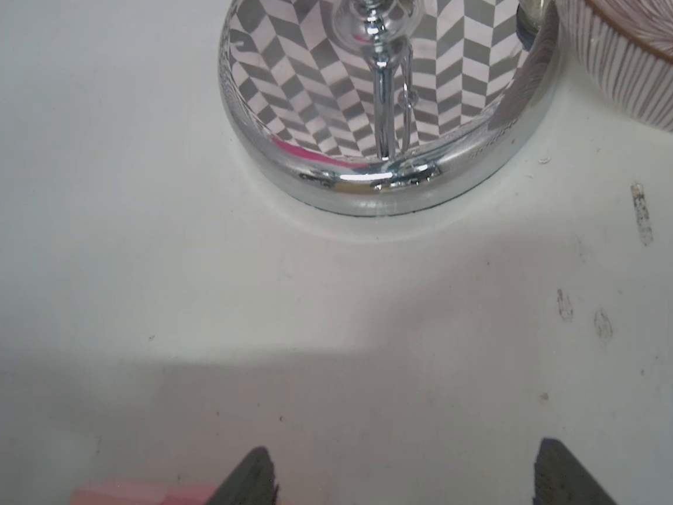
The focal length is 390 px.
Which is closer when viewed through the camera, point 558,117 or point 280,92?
point 558,117

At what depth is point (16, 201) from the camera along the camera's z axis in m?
0.23

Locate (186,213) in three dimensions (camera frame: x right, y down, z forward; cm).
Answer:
(-6.7, -1.6, 19.1)

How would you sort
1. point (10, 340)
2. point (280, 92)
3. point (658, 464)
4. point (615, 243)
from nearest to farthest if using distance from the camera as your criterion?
point (658, 464)
point (615, 243)
point (280, 92)
point (10, 340)

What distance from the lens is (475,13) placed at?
0.15 meters

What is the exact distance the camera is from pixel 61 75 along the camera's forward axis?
25.5 cm

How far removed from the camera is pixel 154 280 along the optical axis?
0.603 ft

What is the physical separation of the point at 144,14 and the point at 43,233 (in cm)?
13.3

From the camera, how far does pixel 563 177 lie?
0.461ft

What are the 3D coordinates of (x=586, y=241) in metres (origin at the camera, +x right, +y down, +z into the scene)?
(0.091, -0.004, 0.131)

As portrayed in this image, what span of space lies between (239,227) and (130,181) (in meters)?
0.07

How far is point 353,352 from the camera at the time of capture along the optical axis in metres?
0.14

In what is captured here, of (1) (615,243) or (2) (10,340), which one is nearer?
(1) (615,243)

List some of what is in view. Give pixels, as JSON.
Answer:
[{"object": "chrome wire stand", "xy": [385, 60]}]

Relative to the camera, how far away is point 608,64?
3.85 inches

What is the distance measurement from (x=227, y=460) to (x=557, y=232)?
143 mm

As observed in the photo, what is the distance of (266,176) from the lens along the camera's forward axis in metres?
0.18

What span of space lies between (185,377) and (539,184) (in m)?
0.16
